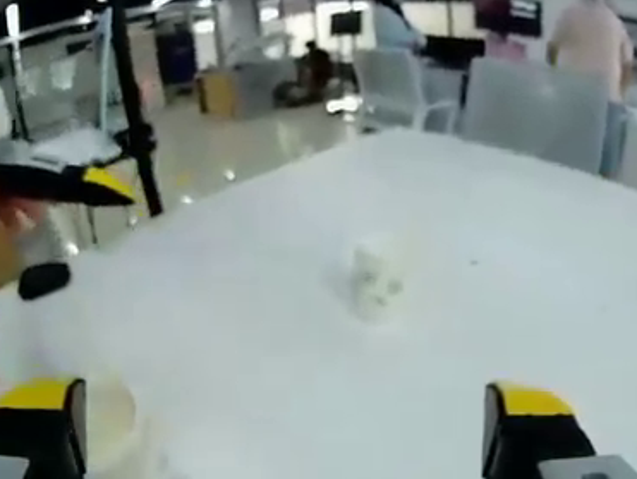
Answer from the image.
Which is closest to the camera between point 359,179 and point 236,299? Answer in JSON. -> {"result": "point 236,299"}
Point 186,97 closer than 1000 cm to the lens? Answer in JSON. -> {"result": true}
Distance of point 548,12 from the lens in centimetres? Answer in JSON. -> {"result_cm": 331.7}
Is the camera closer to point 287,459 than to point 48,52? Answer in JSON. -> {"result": true}
